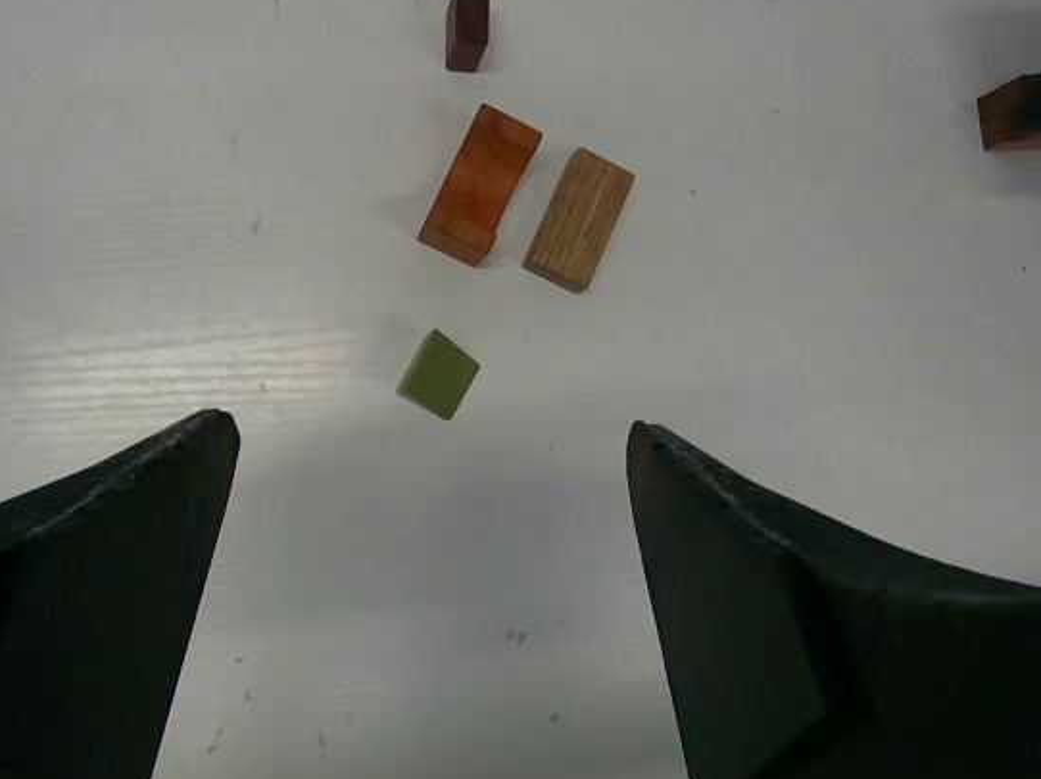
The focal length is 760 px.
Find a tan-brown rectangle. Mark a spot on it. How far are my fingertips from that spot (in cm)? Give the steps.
Where the fingertips would meet: at (426, 435), depth ≈ 14.9 cm
Tan-brown rectangle: at (592, 190), depth ≈ 34.0 cm
Ahead = object depth − fingertip depth = 34.0 − 14.9 = 19.1 cm
Right of the fingertips ≈ 6.7 cm
Down from the fingertips ≈ -8.9 cm
Distance = √(ahead² + right² + down²) = √(19.1² + 6.7² + (-8.9)²) = 22.1 cm
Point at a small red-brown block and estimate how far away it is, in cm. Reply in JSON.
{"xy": [467, 31], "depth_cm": 32.1}
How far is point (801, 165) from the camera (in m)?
0.375
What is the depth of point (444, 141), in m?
0.345
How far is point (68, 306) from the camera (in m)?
0.311
